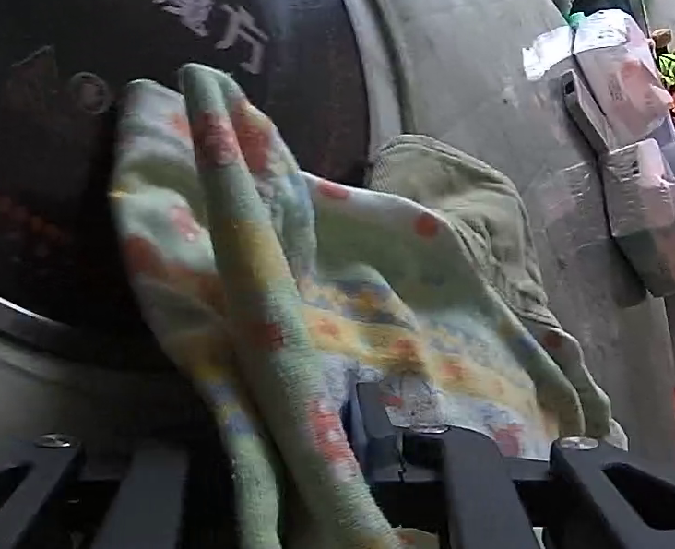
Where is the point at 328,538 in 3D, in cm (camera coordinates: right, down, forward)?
(-0.1, 4.2, 10.4)

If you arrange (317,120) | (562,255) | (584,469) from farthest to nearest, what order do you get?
(562,255), (317,120), (584,469)

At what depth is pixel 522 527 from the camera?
0.249 ft

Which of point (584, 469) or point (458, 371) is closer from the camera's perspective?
point (584, 469)

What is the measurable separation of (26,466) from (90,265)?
0.072 meters

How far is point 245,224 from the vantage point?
0.437 feet

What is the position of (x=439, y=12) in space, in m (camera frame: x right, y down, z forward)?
(0.057, -0.143, 0.356)

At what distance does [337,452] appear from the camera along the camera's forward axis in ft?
0.367

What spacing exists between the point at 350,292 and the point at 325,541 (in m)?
0.091

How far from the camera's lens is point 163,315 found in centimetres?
13.0

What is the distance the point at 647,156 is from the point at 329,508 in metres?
0.512

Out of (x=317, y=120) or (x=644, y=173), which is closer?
(x=317, y=120)

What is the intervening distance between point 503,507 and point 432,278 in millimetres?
127

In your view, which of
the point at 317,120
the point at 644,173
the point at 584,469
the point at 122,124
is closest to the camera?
the point at 584,469

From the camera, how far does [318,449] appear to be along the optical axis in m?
0.112

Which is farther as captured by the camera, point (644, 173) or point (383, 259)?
point (644, 173)

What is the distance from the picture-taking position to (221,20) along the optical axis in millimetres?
211

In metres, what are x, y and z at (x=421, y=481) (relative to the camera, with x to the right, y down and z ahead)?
(0.013, 0.033, 0.105)

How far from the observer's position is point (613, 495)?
0.265ft

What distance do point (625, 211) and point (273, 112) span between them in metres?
0.391

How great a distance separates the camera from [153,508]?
3.15 inches

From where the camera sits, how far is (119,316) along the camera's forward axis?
0.153 m

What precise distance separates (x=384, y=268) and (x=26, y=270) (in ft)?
0.329
